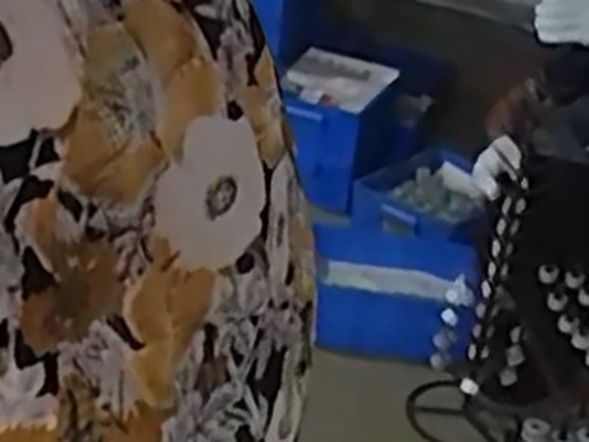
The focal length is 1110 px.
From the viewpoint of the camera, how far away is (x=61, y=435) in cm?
16.4

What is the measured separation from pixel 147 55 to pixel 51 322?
1.60 inches

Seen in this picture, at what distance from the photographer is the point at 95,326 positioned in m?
0.163

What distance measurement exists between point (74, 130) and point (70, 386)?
36 millimetres

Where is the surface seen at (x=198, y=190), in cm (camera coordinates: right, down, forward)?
(-1.5, -0.5, 17.6)

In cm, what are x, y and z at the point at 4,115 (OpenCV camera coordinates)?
(-3.9, -1.4, 15.5)

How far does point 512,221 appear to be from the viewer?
1982 mm

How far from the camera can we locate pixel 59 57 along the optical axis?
0.158 m

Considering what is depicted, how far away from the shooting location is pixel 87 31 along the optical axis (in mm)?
160

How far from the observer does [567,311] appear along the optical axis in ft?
5.262

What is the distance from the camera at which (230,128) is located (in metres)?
0.175

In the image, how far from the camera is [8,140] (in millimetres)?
156

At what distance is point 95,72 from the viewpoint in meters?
0.160

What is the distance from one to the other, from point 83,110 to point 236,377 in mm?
60

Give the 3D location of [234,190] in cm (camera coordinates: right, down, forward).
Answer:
(-0.9, -0.5, 17.8)
